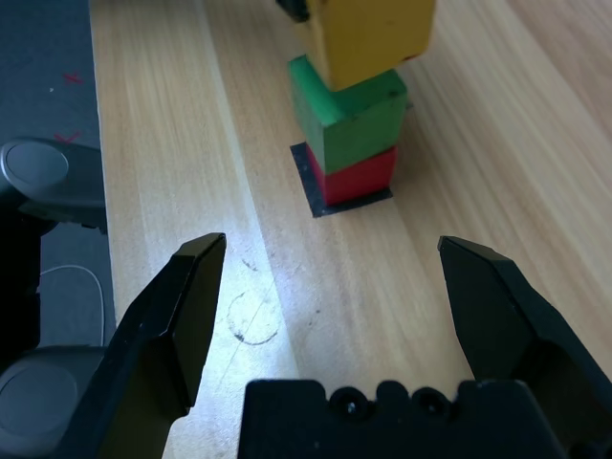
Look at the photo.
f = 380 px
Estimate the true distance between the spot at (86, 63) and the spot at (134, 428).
Just about 1585 millimeters.

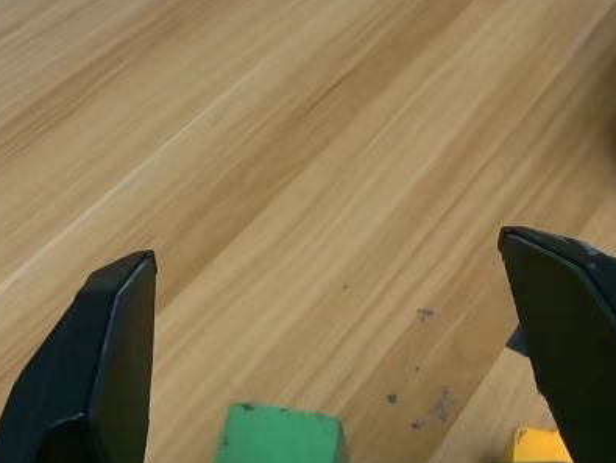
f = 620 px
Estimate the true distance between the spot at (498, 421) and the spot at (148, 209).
Just about 195 millimeters.

